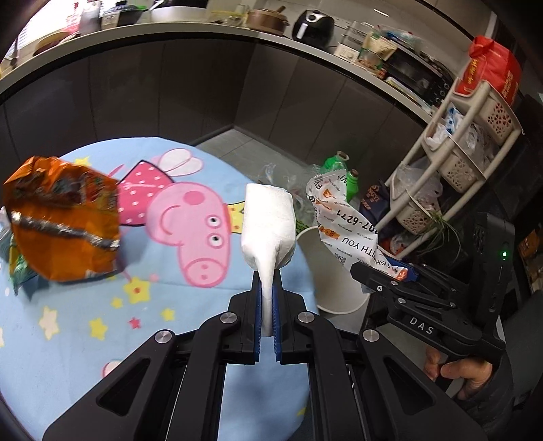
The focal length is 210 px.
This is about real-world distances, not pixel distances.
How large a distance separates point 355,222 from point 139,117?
95.7 centimetres

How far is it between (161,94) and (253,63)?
696 mm

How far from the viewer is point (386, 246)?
2.954 feet

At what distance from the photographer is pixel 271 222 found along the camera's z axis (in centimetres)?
13.1

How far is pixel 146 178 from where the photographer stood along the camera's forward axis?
268 mm

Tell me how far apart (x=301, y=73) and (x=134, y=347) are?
1.36m

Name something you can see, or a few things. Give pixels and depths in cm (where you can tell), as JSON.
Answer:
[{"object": "blue cartoon tablecloth", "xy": [68, 305]}, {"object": "bin", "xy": [326, 271], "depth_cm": 53.9}, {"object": "orange chip bag", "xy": [61, 221]}, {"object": "green wrapper", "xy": [17, 271]}, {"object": "white paper towel", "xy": [268, 231], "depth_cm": 12.6}, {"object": "white basket rack", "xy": [451, 159]}]

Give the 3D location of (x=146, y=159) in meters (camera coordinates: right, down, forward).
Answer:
(-0.198, -0.113, 0.290)

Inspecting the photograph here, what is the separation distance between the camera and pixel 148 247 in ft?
0.70

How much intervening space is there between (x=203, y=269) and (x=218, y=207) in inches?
3.60

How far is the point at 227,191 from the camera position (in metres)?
0.29

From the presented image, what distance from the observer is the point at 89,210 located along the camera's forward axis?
14.5cm

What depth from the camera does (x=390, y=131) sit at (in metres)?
0.93

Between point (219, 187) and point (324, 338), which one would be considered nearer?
point (324, 338)

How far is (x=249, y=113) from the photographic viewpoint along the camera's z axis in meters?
1.33

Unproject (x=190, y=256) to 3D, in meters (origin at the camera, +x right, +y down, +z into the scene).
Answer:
(-0.086, 0.032, 0.225)

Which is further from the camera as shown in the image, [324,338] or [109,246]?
[109,246]

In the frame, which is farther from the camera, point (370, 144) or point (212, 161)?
point (370, 144)
